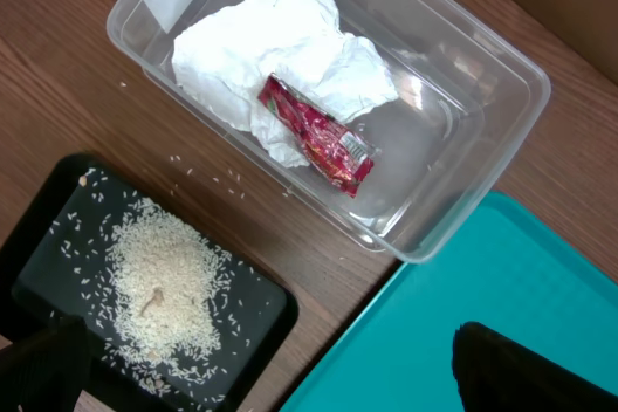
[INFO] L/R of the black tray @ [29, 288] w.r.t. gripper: Left
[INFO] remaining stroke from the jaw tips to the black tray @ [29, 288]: 24.2 centimetres
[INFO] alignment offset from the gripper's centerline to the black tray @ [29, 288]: 25.6 centimetres to the left; 18.0 centimetres down
